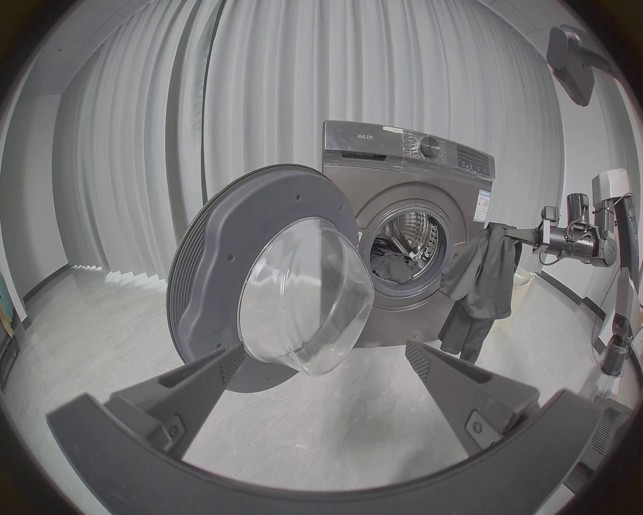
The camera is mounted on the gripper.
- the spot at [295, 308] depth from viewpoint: 23.5 cm
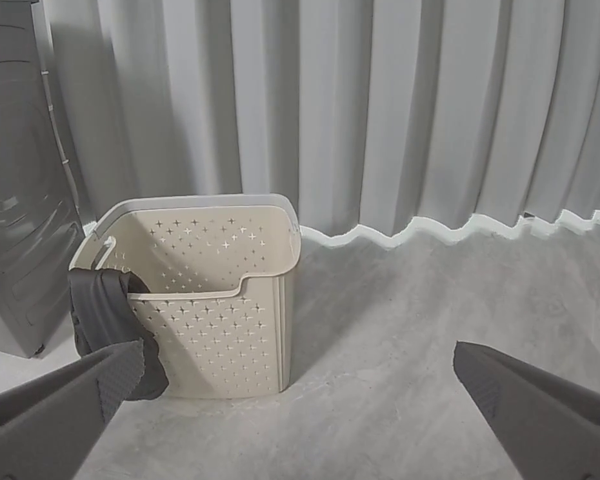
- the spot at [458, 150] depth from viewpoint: 98.3 cm
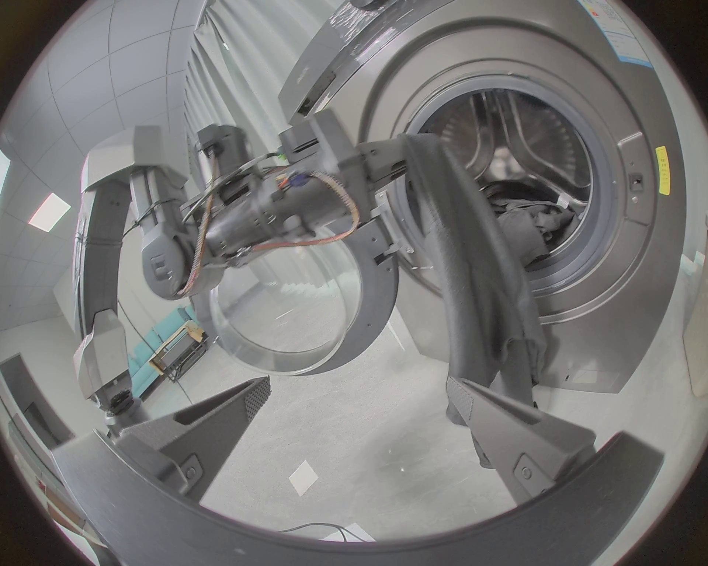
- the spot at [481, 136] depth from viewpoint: 33.8 cm
